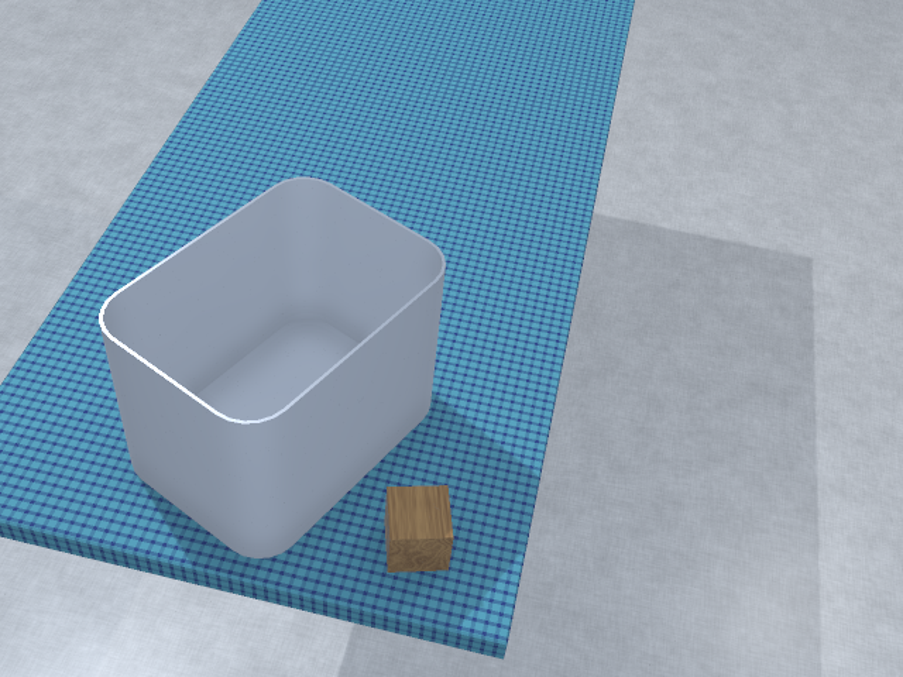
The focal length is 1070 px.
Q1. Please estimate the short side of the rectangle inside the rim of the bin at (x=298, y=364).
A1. Around 183 mm

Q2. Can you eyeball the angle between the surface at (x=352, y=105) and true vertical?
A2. Around 90 deg

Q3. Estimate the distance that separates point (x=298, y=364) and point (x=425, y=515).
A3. Around 250 mm

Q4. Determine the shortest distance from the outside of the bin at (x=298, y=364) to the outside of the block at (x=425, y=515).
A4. Around 46 mm

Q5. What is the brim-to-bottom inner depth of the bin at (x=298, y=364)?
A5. Around 188 mm

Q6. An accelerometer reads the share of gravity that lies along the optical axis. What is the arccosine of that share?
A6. Around 43 deg

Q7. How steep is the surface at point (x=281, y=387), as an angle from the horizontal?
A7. Around 0 deg

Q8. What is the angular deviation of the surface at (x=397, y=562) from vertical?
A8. Around 0 deg

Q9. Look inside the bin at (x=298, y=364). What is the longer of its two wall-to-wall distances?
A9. Around 255 mm

